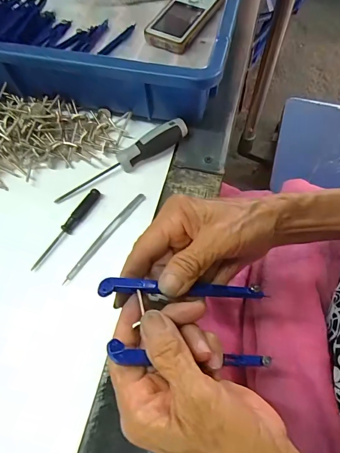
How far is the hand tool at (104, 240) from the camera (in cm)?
29.7
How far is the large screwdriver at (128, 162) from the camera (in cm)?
32.1
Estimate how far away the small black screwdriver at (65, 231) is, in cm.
30.0
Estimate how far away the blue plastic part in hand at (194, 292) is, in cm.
22.3
